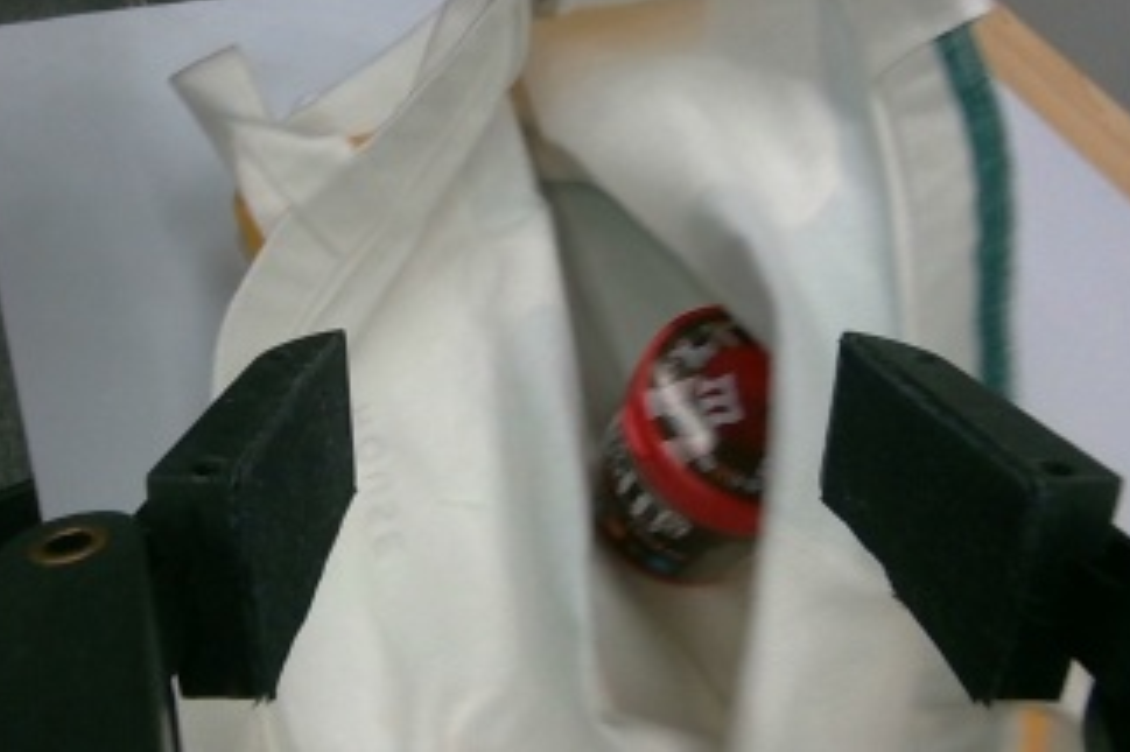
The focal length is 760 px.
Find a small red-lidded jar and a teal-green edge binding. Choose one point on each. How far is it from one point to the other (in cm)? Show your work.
Small red-lidded jar: at (680, 484), depth ≈ 19.5 cm
Teal-green edge binding: at (956, 47), depth ≈ 20.9 cm
Difference across the image ≈ 14.2 cm
Depth difference = 20.9 - 19.5 = 1.4 cm
Straight-line distance = sqrt(difference across the image^2 + depth difference^2) = sqrt(14.2^2 + 1.4^2) = 14.3 cm
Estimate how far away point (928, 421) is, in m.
0.081
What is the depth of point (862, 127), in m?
0.229
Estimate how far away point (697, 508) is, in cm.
19.6
